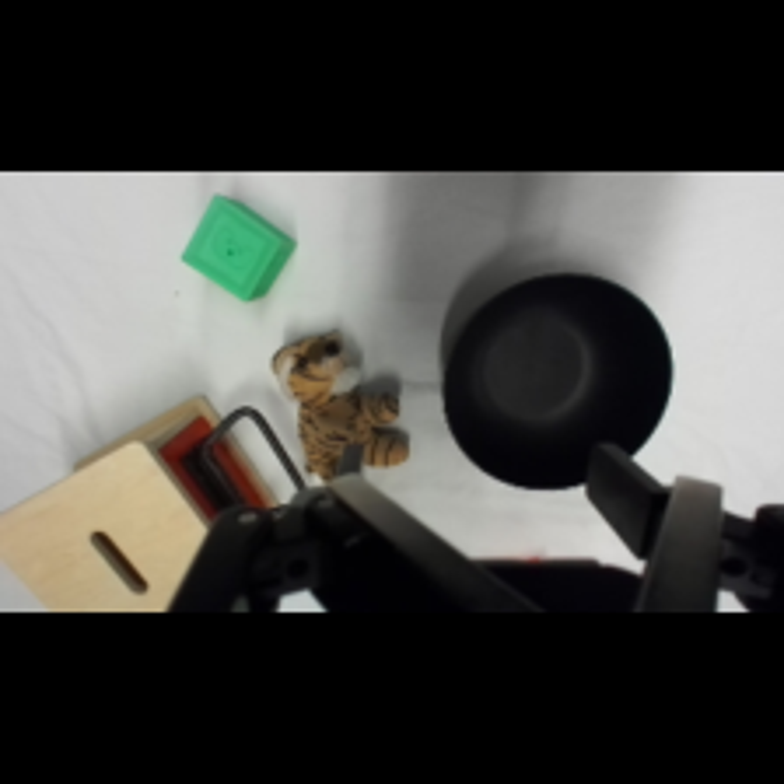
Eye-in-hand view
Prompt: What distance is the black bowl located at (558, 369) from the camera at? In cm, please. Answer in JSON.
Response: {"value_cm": 39.0}

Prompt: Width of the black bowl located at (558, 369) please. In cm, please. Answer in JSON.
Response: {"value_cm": 17.7}

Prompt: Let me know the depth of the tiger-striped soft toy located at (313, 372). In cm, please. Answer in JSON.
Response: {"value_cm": 34.8}

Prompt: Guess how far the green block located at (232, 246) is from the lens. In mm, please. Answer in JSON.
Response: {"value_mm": 321}

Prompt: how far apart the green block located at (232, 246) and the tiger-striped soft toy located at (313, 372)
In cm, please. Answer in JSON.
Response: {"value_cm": 11.3}

